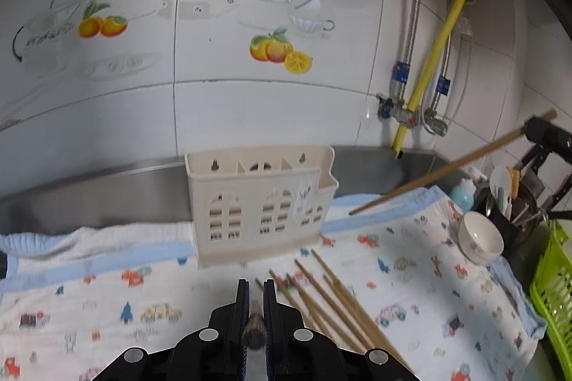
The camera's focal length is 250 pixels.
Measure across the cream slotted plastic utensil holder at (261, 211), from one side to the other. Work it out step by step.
True size: about 15.4 cm
Edge pixels: (258, 146), (272, 256)
Size in pixels = sqrt((272 - 258)^2 + (256 - 146)^2) = 111 px
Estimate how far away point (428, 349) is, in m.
0.239
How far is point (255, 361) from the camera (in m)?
0.234
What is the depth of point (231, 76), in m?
0.284
